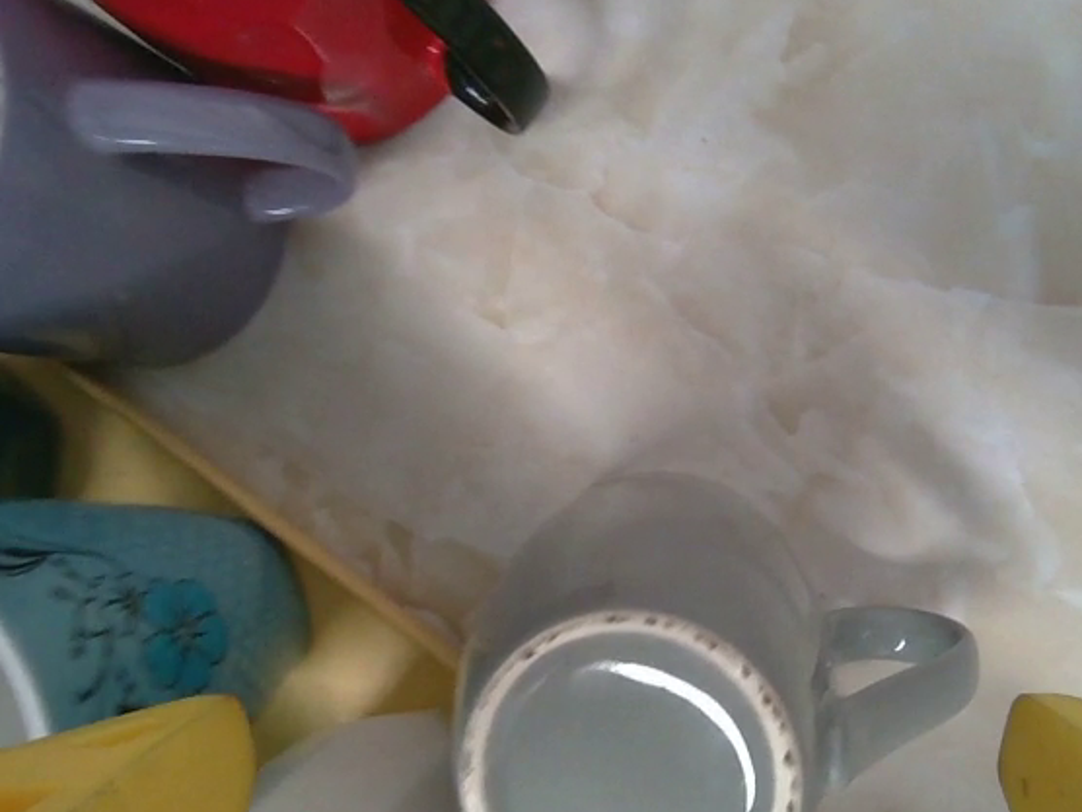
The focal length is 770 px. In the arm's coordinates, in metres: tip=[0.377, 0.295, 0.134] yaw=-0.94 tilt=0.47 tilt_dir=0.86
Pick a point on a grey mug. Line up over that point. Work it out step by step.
Grey mug: at (623, 748)
Where the gripper would land: (642, 682)
Gap right in the image ≈ -0.003 m
Gap up in the image ≈ -0.010 m
Image right, in the arm's axes = (cos(yaw), sin(yaw)) = (cos(-0.94), sin(-0.94)) = (0.590, -0.808)
Image up, in the arm's axes = (-sin(yaw), cos(yaw)) = (0.808, 0.590)
Move = gap right × image right + gap up × image up = -0.003 × (0.590, -0.808) + (-0.010) × (0.808, 0.590) = (-0.010, -0.003) m
Target = tip + move = (0.377, 0.295) + (-0.010, -0.003) = (0.367, 0.292) m
Distance to move = √((-0.010)² + (-0.003)²) = 0.010 m
Lined up already (within 0.02 m)? 0.010 < 0.02, so yes
